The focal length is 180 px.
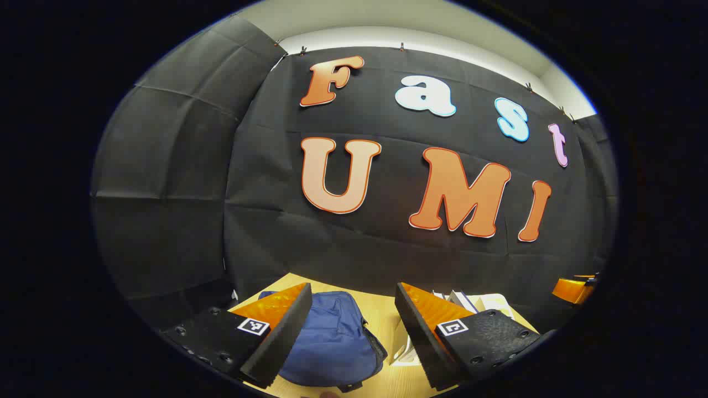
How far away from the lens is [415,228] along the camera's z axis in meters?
0.599

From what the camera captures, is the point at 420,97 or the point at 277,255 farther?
the point at 277,255

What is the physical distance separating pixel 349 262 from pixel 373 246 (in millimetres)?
126

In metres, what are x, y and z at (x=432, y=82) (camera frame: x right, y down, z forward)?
(0.284, -0.480, 0.435)

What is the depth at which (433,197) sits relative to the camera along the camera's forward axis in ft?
1.838

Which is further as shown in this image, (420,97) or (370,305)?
(370,305)

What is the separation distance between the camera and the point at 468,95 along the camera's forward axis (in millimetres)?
400

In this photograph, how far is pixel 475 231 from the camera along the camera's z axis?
550 millimetres

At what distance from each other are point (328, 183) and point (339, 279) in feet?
1.514

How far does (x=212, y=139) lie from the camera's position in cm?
49.7

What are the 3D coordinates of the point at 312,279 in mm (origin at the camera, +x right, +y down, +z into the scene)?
(-175, 389, 709)

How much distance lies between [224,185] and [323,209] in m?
0.459

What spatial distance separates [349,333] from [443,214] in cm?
53.9

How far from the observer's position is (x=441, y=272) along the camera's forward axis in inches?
24.51

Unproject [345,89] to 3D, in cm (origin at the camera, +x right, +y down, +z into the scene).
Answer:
(-2.6, -50.4, 55.9)

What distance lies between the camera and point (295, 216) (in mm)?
666

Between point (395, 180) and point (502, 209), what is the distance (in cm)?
44.5

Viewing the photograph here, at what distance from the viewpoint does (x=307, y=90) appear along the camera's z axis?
598mm

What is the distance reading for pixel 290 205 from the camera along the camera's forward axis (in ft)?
2.202

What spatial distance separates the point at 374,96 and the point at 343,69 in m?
0.213
